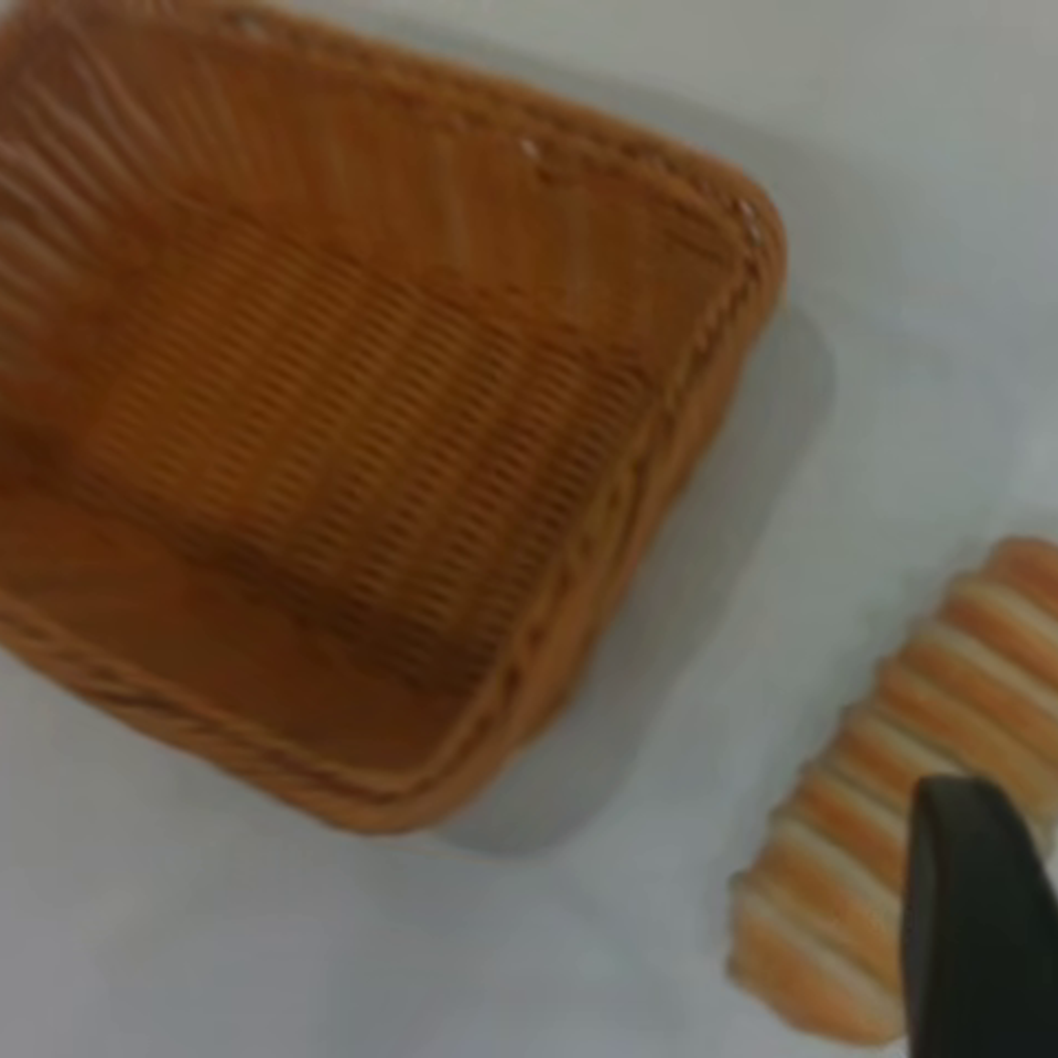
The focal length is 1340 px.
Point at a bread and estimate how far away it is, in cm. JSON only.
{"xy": [1012, 688], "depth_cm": 35.1}
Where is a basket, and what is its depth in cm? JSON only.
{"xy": [340, 342], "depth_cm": 48.7}
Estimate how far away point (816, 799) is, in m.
0.36
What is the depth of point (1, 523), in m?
0.44
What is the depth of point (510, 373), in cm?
46.8
